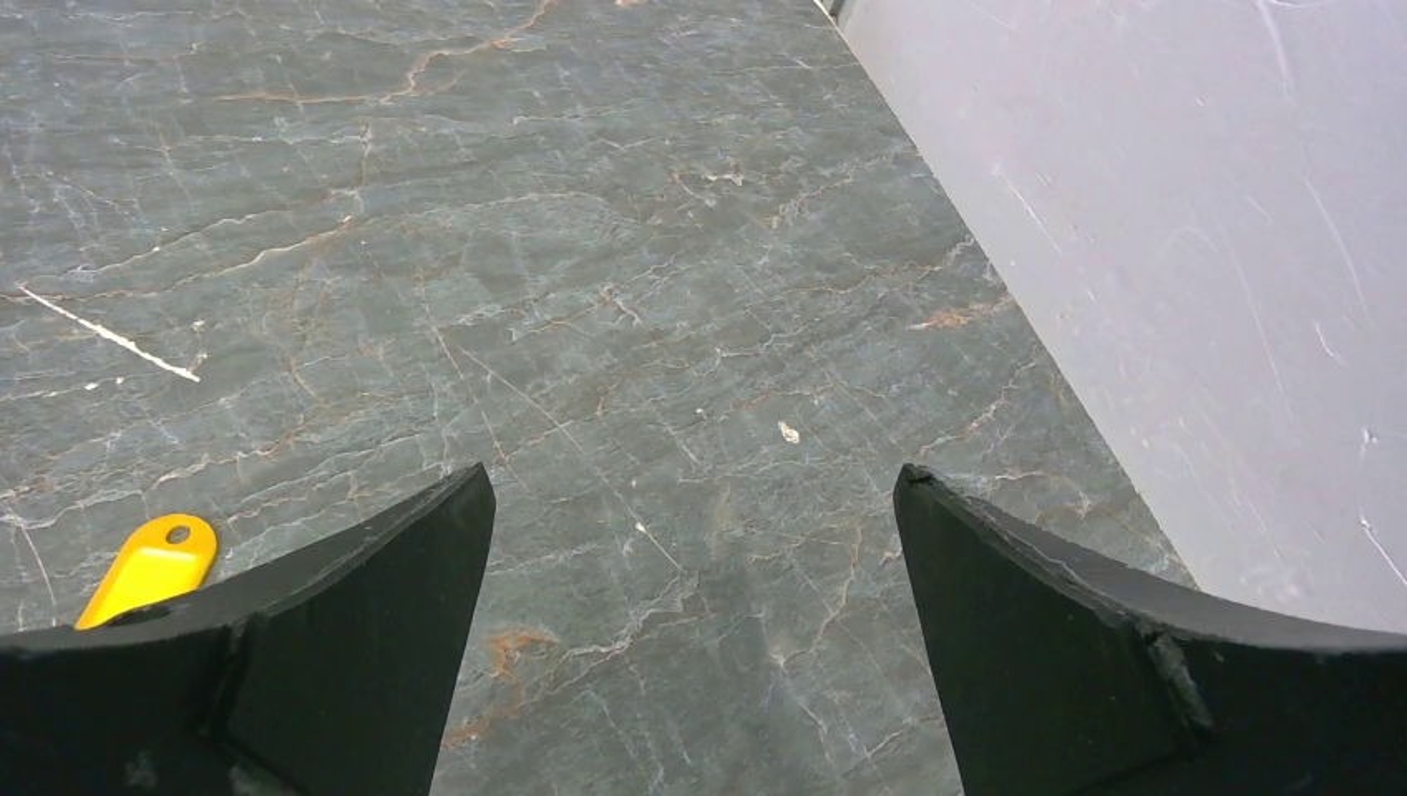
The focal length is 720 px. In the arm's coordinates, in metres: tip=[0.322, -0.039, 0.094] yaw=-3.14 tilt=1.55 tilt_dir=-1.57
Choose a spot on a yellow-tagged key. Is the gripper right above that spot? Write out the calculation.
Yellow-tagged key: pixel (163, 563)
Where the gripper would land: (626, 626)
Gap right in the picture ≈ -0.127 m
Gap up in the picture ≈ 0.004 m
Picture right, in the arm's axes = (cos(yaw), sin(yaw)) = (cos(-3.14), sin(-3.14)) = (-1.000, -0.002)
Picture up, in the arm's axes = (-sin(yaw), cos(yaw)) = (0.002, -1.000)
Move = gap right * picture right + gap up * picture up = -0.127 * (-1.000, -0.002) + 0.004 * (0.002, -1.000) = (0.127, -0.004) m
New position = tip + move = (0.322, -0.039) + (0.127, -0.004) = (0.449, -0.043) m
Length of the move = sqrt(0.127^2 + (-0.004)^2) = 0.127 m
Lined up (within 0.02 m)? 0.127 >= 0.02, so no
